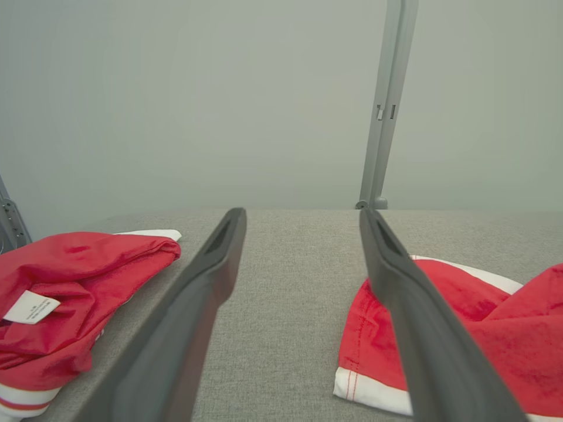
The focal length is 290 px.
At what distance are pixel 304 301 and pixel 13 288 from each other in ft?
0.833

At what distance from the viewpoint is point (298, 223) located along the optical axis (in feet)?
1.484

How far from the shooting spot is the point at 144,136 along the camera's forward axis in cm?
71.0

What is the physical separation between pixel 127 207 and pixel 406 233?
2.351ft

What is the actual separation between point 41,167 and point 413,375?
3.115 ft

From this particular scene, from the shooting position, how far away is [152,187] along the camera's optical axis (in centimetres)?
77.6

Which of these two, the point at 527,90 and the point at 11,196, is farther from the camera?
the point at 11,196

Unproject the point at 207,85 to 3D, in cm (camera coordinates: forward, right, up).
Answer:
(65.6, -17.0, 29.0)

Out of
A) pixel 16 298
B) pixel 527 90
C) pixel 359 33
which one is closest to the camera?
pixel 16 298

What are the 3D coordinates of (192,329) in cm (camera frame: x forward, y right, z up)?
(6.8, -2.0, -2.7)

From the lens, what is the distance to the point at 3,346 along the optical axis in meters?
0.206

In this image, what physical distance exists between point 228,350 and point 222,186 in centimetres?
56.6

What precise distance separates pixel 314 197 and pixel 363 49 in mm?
381

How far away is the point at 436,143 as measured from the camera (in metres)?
0.742

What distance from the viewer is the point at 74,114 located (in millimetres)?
681

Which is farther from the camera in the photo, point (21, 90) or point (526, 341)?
point (21, 90)

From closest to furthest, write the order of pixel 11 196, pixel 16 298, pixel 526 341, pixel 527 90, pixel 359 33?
1. pixel 526 341
2. pixel 16 298
3. pixel 359 33
4. pixel 527 90
5. pixel 11 196

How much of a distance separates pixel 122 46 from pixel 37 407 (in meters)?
0.668

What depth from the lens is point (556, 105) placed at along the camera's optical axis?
689mm

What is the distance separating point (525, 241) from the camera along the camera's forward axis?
1.334ft

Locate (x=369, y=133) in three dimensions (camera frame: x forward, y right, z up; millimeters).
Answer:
(717, 224, 199)

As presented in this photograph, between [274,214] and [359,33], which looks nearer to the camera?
[274,214]

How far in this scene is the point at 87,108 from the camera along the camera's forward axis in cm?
67.5
